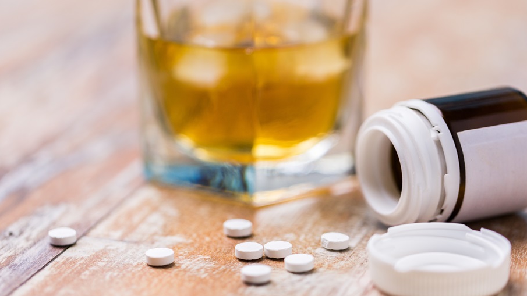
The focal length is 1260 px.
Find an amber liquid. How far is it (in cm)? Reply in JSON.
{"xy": [248, 95], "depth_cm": 46.0}
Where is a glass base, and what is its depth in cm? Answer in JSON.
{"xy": [255, 178], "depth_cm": 46.7}
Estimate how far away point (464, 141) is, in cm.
42.0
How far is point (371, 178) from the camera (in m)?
0.453
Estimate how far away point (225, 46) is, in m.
0.460
